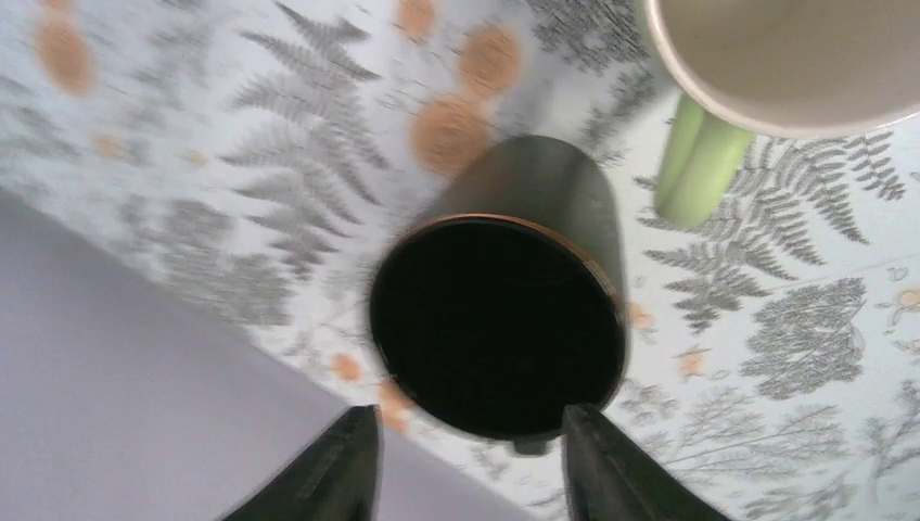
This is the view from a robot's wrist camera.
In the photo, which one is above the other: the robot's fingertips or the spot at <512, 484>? The robot's fingertips appear above the spot at <512, 484> in the photo.
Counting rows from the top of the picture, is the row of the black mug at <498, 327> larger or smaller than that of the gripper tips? The row number is smaller for the black mug at <498, 327>.
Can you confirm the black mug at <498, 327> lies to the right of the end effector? yes
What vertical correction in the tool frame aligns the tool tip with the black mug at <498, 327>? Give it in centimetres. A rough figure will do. The up/down move of the end effector in its own frame that lines it up with the black mug at <498, 327> is 4 centimetres down.
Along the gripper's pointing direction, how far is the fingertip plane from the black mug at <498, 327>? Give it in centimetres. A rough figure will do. Ignoring sideways offset, the black mug at <498, 327> is ahead of the fingertips along the tool axis by 10 centimetres.
